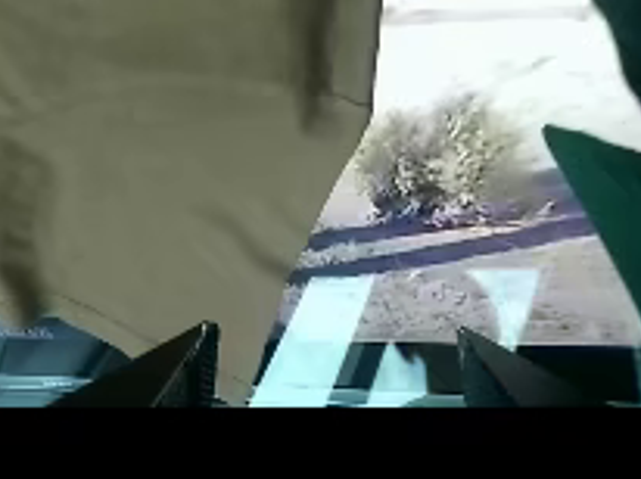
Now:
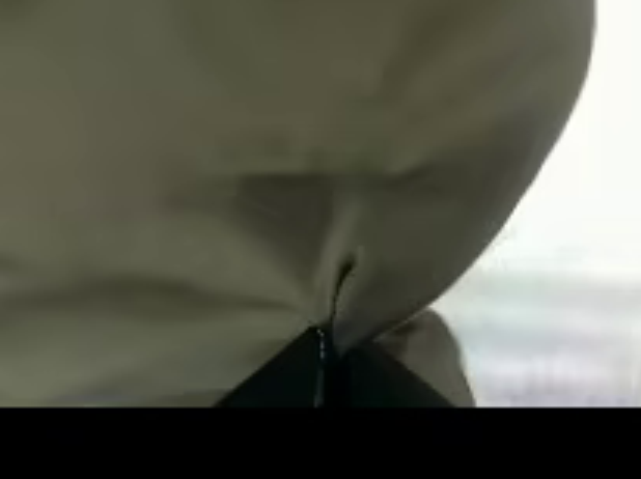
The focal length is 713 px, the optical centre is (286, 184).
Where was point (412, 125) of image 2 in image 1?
out of view
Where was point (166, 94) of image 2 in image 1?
out of view
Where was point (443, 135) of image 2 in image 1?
out of view
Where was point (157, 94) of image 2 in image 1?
out of view
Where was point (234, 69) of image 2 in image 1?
out of view
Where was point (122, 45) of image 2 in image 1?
out of view
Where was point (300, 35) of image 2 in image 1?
out of view
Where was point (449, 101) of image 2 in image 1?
out of view
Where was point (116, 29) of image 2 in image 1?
out of view
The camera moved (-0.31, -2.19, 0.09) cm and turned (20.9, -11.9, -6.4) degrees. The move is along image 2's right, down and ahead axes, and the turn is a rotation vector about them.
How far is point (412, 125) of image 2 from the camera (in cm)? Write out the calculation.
Match in image 1: out of view, so can't triangulate
Depth by eye: about 20.9 cm
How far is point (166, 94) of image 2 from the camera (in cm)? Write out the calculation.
Match in image 1: out of view, so can't triangulate
Depth by eye: about 22.2 cm
